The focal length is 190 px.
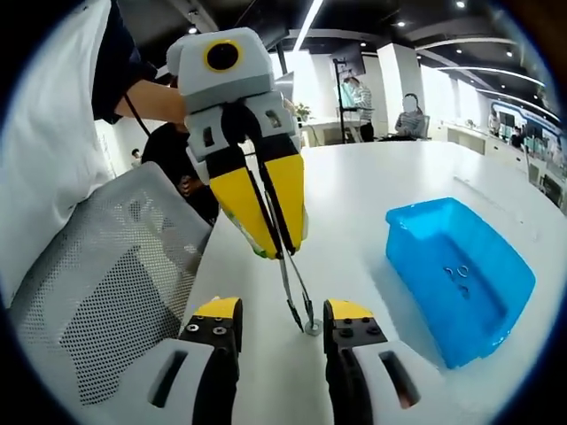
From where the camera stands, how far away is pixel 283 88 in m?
0.752

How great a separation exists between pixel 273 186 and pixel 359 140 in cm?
243.0

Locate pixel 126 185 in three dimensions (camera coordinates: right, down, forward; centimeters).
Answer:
(-21.9, -4.3, 18.8)

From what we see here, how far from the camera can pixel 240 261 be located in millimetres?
221

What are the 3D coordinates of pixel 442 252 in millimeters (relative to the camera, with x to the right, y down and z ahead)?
(189, 43, 163)

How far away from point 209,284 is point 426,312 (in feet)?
0.732

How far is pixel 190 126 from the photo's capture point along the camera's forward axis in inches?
4.61

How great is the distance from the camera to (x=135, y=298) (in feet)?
0.471

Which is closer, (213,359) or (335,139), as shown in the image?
(213,359)

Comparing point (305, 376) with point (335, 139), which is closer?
point (305, 376)

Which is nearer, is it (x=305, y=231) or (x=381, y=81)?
(x=305, y=231)

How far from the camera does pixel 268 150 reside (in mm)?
100

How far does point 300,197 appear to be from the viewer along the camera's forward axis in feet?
0.287

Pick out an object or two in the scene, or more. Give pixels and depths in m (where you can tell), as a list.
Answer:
- small washer (313, 330): 0.132 m
- tweezers (288, 289)
- mesh office chair (116, 284)

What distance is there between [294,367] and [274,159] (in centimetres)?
14.4

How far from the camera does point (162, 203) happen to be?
0.236 meters

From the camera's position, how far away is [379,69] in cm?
296.5

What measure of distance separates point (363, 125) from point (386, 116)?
88.99 inches
